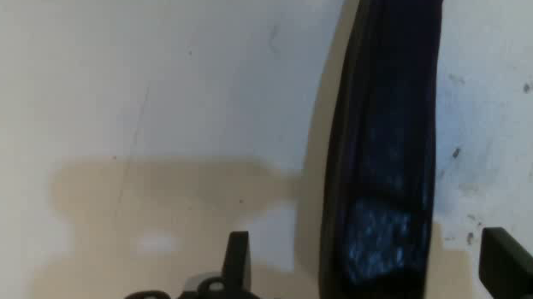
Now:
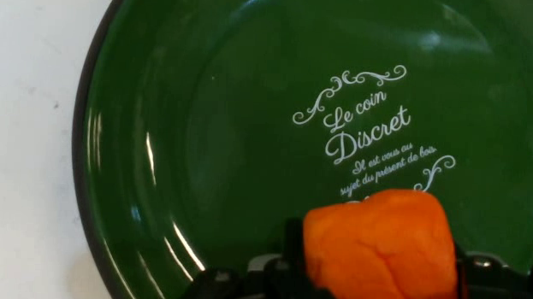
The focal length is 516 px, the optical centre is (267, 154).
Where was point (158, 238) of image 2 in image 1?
out of view
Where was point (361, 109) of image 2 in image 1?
out of view
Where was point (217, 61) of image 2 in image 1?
out of view
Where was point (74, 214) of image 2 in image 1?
out of view
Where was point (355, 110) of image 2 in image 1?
out of view
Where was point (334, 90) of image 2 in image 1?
out of view
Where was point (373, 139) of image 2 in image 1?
out of view
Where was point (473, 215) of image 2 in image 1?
out of view
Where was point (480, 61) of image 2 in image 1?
out of view
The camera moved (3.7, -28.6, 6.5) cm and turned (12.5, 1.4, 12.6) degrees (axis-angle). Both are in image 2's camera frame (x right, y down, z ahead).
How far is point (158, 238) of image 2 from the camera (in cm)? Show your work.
Match in image 1: out of view, so can't triangulate
Depth ~ 20.2 cm
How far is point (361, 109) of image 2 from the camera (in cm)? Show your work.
Match in image 1: out of view, so can't triangulate
Depth ~ 22.1 cm
